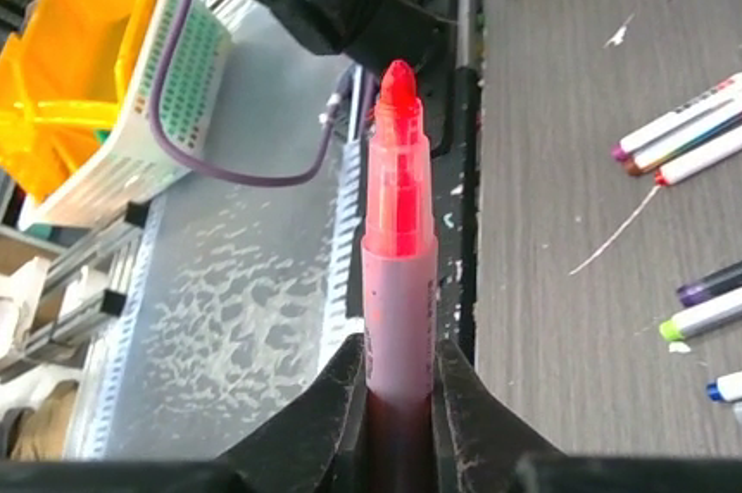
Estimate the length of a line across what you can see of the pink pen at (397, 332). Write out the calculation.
Physical size: about 1.0 cm
Edge pixels: (366, 332), (433, 332)
Apparent size = 433 - 366 = 67 px
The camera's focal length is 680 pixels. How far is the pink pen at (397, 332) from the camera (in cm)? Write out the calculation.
Depth = focal length * physical size / apparent size = 680 * 1.0 / 67 = 10.1 cm
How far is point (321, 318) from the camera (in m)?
0.489
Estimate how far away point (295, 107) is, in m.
0.641
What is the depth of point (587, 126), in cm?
37.8
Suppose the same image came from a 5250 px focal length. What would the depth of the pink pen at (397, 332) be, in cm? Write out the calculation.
Depth = focal length * physical size / apparent size = 5250 * 1.0 / 67 = 78.4 cm
